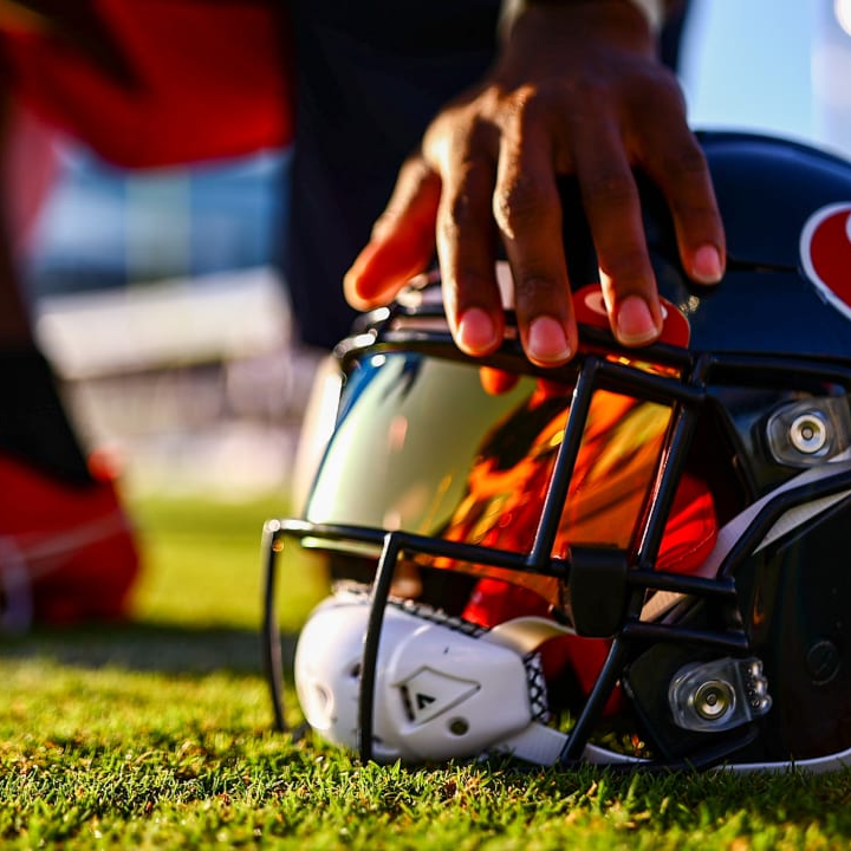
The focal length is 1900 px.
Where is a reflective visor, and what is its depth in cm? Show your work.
Pixel: (481, 454)
Opposite edges: (330, 442), (657, 467)
Size in the image = sqrt((657 - 330)^2 + (467 - 442)^2) = 328 px
Real size: about 12.5 cm
Depth = focal length * real size / size in the image = 1900 * 12.5 / 328 = 72.4 cm
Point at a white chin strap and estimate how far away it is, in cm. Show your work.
Pixel: (432, 686)
Opposite edges: (296, 656), (637, 759)
Size in the image = sqrt((637 - 296)^2 + (759 - 656)^2) = 356 px
Real size: about 13.2 cm
Depth = focal length * real size / size in the image = 1900 * 13.2 / 356 = 70.4 cm
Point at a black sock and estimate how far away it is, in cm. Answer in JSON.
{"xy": [19, 409], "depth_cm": 114.0}
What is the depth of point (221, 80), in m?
1.299
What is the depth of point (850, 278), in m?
0.720
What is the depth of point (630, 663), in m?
0.692
